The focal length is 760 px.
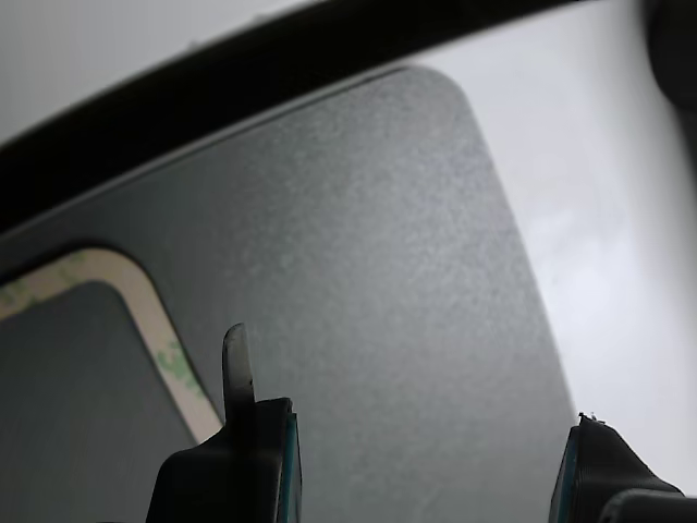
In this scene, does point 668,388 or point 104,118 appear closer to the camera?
point 104,118

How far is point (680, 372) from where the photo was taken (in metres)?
0.289

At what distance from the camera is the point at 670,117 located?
0.261 metres

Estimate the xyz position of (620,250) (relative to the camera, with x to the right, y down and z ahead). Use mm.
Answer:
(99, -11, 271)

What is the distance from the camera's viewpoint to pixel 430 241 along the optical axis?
26.1cm

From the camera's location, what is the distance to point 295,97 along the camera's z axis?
9.59 inches

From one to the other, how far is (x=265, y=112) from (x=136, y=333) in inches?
3.50

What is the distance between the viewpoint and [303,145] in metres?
0.248

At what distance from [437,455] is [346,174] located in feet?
0.370

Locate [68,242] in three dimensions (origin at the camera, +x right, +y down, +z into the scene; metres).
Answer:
(-0.102, -0.013, 0.243)

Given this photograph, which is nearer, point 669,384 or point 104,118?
point 104,118

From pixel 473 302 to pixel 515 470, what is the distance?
74mm

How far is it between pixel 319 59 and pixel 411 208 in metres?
0.060

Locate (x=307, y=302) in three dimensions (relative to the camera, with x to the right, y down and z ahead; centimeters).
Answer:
(-1.8, 0.8, 26.1)

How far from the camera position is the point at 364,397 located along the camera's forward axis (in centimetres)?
27.2

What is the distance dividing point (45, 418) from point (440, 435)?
0.500ft

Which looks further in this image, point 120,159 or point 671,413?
point 671,413

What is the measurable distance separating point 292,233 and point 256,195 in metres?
0.018

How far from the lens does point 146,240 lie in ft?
0.812

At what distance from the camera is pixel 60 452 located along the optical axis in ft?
0.860

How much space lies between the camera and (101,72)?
0.758 ft
